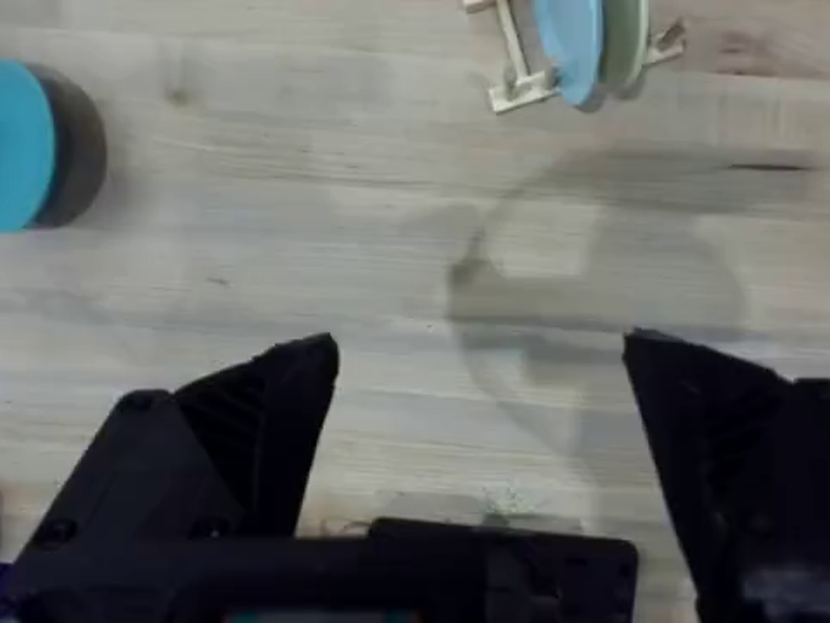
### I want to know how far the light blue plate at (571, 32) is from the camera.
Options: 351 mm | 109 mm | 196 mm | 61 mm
351 mm

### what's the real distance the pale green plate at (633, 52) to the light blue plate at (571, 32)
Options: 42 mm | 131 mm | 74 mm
42 mm

